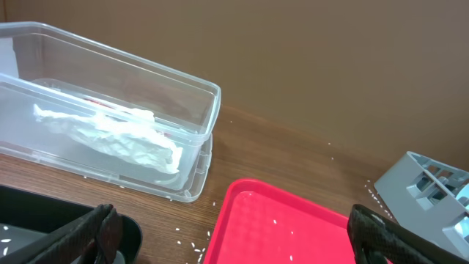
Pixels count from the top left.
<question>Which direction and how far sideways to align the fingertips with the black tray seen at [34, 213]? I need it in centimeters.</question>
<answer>left 17.9 centimeters</answer>
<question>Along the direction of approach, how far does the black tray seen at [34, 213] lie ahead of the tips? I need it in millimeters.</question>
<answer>about 86 millimeters</answer>
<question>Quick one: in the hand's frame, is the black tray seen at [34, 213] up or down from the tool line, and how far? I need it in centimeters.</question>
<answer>down 8.6 centimeters</answer>
